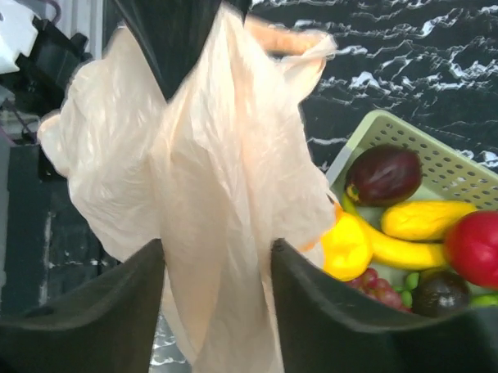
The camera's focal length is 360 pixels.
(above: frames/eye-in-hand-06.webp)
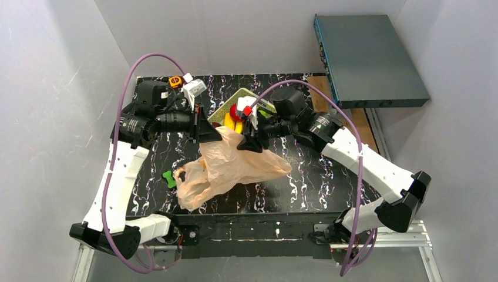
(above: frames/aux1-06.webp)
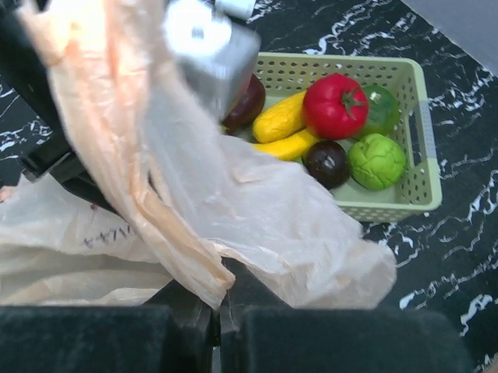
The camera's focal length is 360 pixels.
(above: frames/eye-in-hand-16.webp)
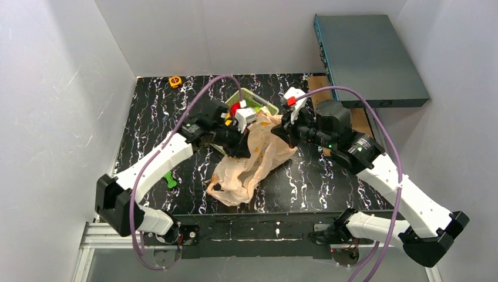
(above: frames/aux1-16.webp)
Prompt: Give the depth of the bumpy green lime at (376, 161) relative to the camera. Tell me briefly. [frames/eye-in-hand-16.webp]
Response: It's about 428 mm away.

